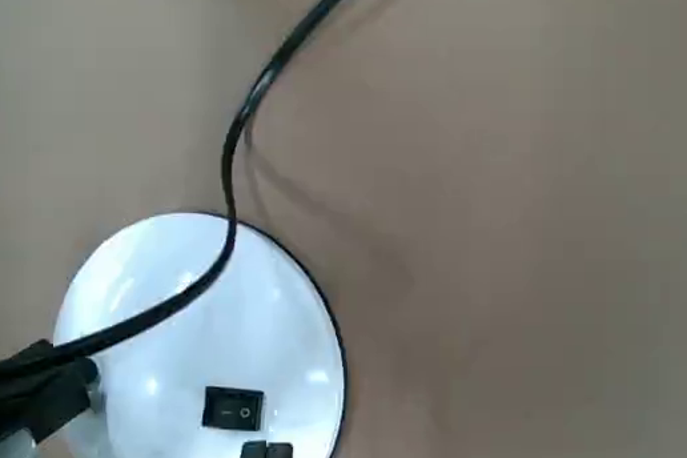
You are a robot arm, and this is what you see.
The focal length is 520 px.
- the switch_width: 16 millimetres.
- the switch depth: 203 millimetres.
